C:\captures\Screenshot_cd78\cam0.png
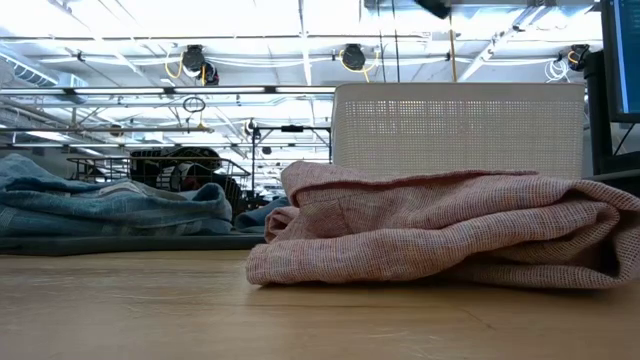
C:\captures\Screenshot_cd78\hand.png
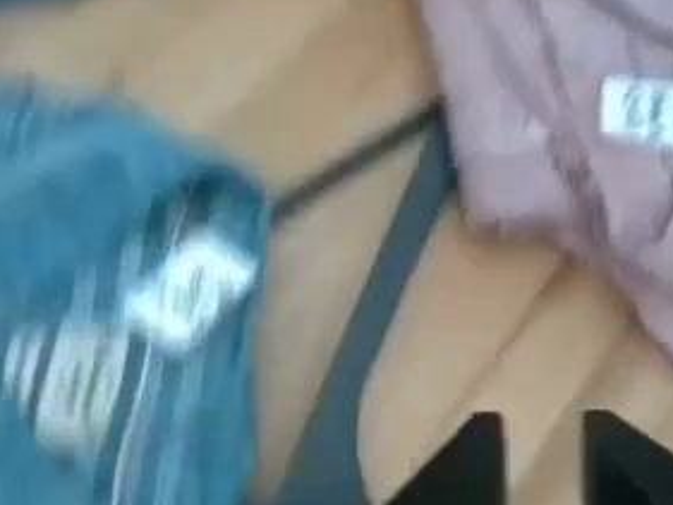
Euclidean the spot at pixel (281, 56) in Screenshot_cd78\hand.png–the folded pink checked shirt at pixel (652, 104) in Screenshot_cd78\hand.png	201mm.
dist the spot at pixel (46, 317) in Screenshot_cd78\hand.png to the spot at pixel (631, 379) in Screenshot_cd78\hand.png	283mm.
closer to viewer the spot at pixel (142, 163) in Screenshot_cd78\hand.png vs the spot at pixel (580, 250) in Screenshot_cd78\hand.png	The spot at pixel (142, 163) in Screenshot_cd78\hand.png.
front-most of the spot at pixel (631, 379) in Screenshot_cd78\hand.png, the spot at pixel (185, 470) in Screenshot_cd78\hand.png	The spot at pixel (185, 470) in Screenshot_cd78\hand.png.
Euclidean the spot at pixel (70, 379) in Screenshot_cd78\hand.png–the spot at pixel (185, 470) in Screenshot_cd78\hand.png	57mm.
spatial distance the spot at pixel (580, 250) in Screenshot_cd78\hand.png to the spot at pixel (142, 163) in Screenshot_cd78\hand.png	222mm.
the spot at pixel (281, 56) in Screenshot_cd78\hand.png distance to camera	437mm.
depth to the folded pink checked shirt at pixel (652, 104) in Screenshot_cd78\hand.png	394mm.
